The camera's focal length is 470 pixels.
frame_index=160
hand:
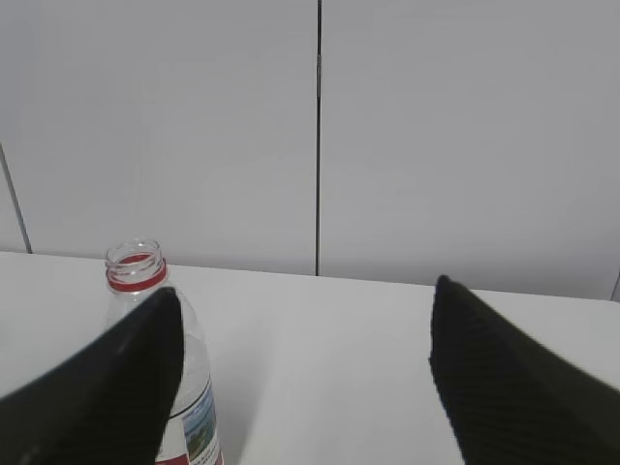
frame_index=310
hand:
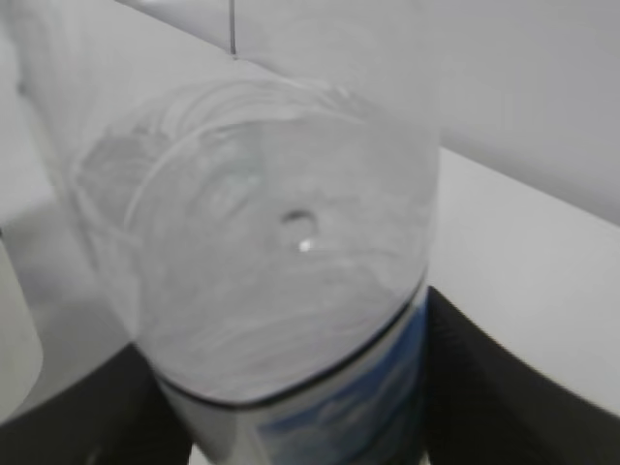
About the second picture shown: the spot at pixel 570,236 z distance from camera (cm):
34
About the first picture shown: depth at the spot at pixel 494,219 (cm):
58
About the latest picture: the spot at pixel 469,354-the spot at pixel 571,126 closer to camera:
spot at pixel 469,354
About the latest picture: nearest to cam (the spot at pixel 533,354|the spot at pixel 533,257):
spot at pixel 533,354
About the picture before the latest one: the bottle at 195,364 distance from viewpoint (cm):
29
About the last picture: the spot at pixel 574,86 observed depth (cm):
32
